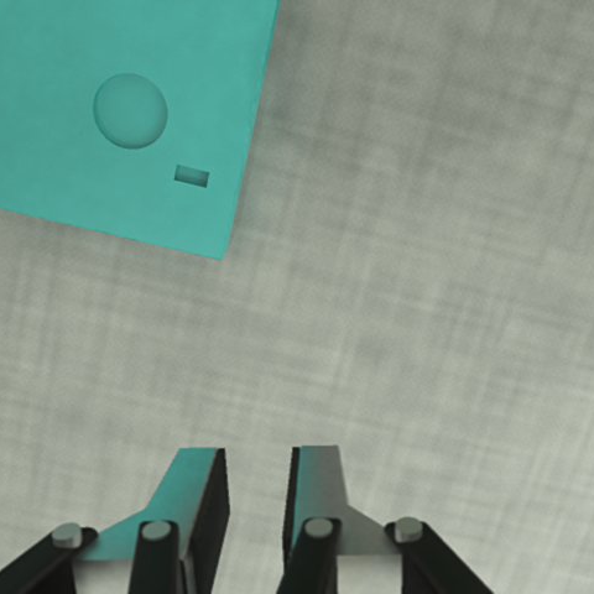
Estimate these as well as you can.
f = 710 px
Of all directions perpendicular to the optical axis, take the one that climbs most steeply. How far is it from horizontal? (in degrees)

15

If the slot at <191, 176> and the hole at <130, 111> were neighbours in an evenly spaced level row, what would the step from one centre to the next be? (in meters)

0.03

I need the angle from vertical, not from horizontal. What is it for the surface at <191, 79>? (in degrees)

90

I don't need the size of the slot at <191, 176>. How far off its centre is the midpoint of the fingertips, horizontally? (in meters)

0.06

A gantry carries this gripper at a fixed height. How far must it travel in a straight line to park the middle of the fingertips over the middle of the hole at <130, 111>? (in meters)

0.09

